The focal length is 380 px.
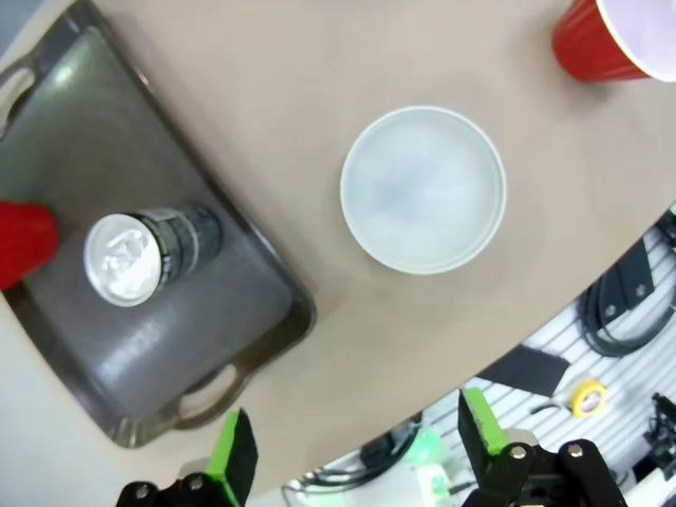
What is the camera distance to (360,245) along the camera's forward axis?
0.304m

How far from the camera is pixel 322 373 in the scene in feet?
1.087

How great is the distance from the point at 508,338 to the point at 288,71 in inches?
11.82

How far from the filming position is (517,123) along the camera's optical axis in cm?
28.7

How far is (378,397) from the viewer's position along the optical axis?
0.339 metres

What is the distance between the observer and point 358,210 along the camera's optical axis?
288mm

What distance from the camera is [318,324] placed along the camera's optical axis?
319mm

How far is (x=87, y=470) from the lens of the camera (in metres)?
0.364

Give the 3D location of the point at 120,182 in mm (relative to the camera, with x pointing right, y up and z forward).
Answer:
(-171, 65, 277)

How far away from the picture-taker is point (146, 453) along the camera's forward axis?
350 millimetres

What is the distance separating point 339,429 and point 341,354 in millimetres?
82

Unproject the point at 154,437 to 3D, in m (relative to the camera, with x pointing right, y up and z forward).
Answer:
(-0.180, -0.181, 0.338)

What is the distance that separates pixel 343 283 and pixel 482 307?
12.8cm

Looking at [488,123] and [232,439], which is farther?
[488,123]

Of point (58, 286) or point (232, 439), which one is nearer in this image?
point (232, 439)

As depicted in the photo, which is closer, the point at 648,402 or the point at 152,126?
the point at 152,126

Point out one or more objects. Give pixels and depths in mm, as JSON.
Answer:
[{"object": "white bowl", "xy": [423, 190], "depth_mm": 292}, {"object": "can", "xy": [138, 248], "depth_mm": 190}]

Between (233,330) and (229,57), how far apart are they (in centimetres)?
22.1
